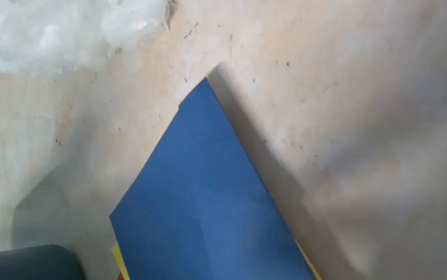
What depth does the camera see the spot at pixel <444, 236> at? Use metres. Use a full sentence. -> The spot at pixel <444, 236> sits 0.085 metres from the camera.
Depth estimate for the spot at pixel <279, 230>, please. Use metres. Use a full sentence. -> The spot at pixel <279, 230> has a depth from the camera of 0.115 metres.
distance from camera to the spot at pixel <315, 158>? Use metres. Use a full sentence. -> Along the camera's viewing axis, the spot at pixel <315, 158> is 0.113 metres out.
For this image, determine the depth of the spot at pixel <337, 150>. Use metres. Use a full sentence. -> The range from the camera to the spot at pixel <337, 150> is 0.107 metres.
If you stretched a string from the spot at pixel <315, 158> straight to the spot at pixel <264, 266>, how long would it be? Use metres. Use a full sentence. -> Measured in 3D, the distance from the spot at pixel <315, 158> to the spot at pixel <264, 266> is 0.042 metres.
Work out whether the spot at pixel <72, 234> or the spot at pixel <264, 266> is the more distant one. Use a full sentence. -> Measured from the camera, the farther of the spot at pixel <72, 234> and the spot at pixel <264, 266> is the spot at pixel <72, 234>.
